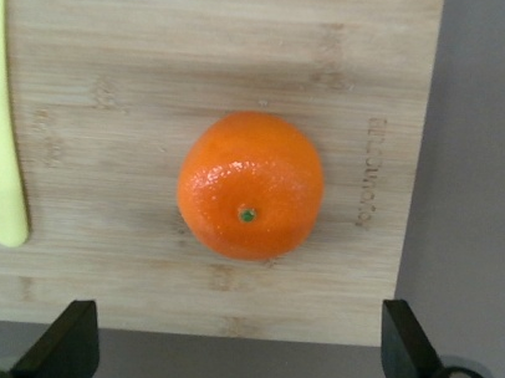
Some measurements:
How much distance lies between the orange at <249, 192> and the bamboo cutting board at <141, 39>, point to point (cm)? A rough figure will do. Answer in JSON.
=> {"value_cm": 10}
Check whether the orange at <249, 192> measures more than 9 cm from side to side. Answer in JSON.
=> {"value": false}
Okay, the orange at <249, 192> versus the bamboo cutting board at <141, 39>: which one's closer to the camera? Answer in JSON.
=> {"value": "orange"}
